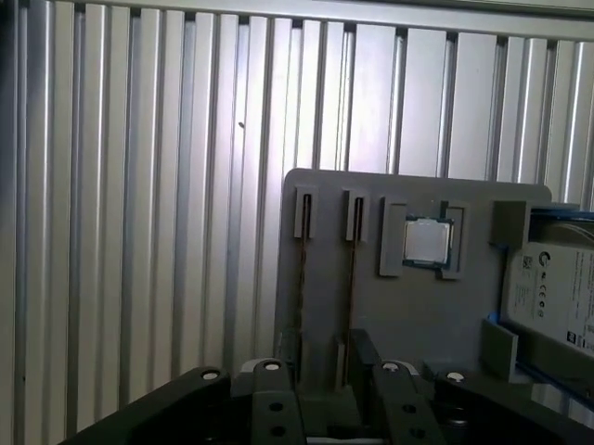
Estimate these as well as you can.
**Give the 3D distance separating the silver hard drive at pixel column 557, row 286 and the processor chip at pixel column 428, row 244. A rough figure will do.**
roughly 8 centimetres

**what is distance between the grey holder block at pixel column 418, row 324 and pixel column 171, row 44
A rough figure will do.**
roughly 28 centimetres

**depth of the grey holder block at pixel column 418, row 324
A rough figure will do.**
roughly 28 centimetres

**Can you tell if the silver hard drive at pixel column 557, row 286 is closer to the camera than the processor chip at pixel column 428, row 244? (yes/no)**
yes

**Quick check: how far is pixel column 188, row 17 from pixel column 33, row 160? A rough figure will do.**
roughly 16 centimetres

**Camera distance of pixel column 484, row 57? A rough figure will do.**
roughly 28 centimetres

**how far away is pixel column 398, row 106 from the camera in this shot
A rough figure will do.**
roughly 28 centimetres

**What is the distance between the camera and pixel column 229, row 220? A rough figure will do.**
roughly 28 centimetres

